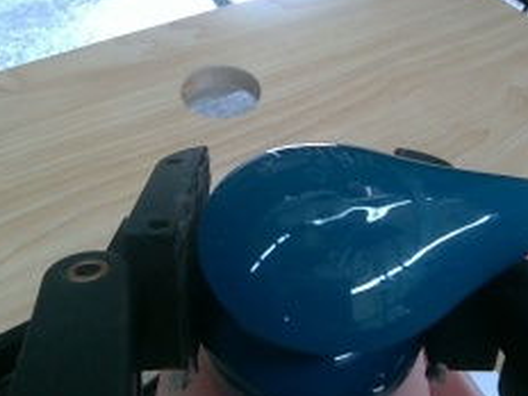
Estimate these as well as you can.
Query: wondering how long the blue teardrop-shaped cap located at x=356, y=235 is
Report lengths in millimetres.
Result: 46 millimetres or so.
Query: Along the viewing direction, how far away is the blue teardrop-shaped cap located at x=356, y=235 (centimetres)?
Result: Its depth is about 7.4 centimetres.
